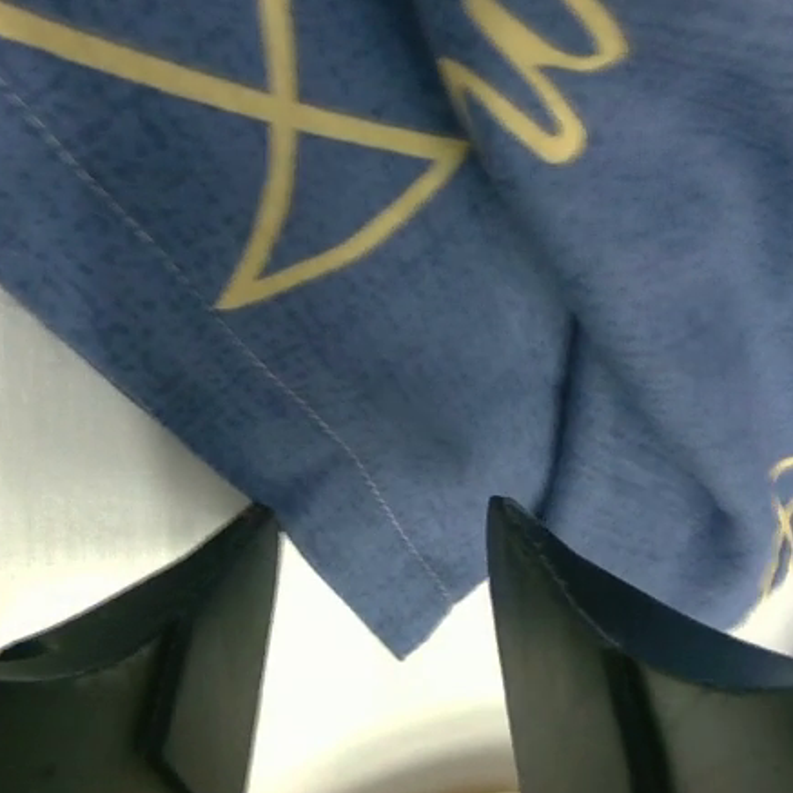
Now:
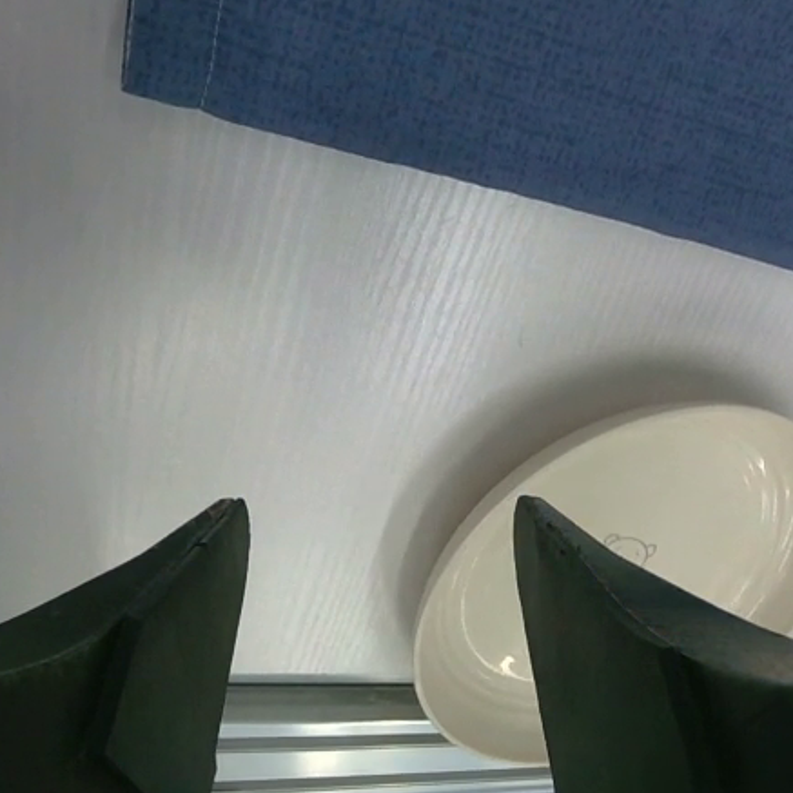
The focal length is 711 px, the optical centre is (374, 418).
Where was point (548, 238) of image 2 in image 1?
out of view
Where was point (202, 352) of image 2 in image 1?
out of view
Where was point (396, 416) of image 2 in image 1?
out of view
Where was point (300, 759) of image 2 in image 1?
out of view
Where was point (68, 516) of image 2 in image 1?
out of view
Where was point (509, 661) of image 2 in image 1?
out of view
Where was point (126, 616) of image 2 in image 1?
on the gripper
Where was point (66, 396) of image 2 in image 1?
out of view
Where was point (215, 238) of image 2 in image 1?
out of view
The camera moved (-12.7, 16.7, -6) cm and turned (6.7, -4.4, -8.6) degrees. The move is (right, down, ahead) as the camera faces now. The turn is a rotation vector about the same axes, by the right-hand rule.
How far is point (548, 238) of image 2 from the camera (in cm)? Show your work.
In image 1: out of view, so can't triangulate
Depth ≈ 23.2 cm
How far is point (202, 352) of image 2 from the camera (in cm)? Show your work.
In image 1: out of view, so can't triangulate
Depth ≈ 22.4 cm
